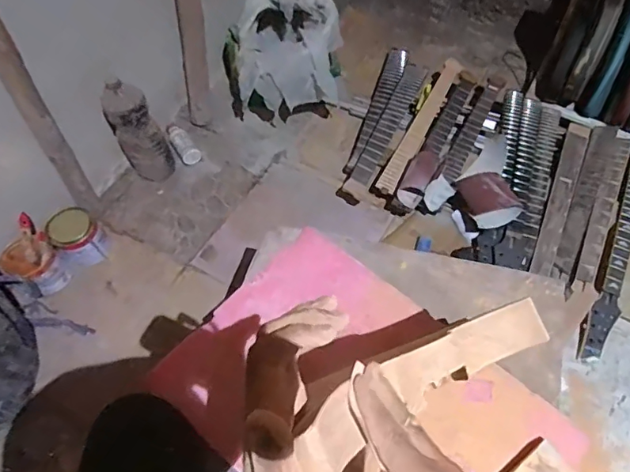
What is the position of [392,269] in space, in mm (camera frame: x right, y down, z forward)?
(130, 56, 773)

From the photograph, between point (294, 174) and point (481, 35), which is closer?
point (294, 174)

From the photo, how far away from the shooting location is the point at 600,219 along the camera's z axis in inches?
45.63

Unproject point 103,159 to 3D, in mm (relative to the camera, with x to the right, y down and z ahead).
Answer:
(-555, -205, 1399)

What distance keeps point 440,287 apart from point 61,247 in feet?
2.992

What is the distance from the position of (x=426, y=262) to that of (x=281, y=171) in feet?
2.446

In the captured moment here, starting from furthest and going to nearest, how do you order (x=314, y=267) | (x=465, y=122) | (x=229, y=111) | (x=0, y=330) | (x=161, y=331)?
(x=229, y=111) > (x=465, y=122) > (x=161, y=331) > (x=0, y=330) > (x=314, y=267)

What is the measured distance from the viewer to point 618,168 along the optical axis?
1229 millimetres

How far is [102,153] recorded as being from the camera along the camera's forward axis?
139.8cm

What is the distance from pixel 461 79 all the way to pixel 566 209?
1.658ft

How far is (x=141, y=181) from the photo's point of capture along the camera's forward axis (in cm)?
142.6

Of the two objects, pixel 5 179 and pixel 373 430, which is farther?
pixel 5 179

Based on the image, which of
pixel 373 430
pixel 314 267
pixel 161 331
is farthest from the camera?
pixel 161 331

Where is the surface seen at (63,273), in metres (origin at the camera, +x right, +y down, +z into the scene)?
(-0.583, 0.091, 1.245)

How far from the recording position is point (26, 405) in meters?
1.116

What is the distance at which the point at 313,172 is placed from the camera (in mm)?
1399

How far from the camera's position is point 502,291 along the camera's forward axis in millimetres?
730

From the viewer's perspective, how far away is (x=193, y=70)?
4.720ft

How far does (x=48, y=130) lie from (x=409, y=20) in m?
1.221

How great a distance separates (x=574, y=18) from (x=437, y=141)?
1.669 feet

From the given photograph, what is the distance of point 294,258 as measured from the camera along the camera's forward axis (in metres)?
0.773

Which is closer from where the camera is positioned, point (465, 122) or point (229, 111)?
point (465, 122)

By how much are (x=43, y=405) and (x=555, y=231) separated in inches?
48.82
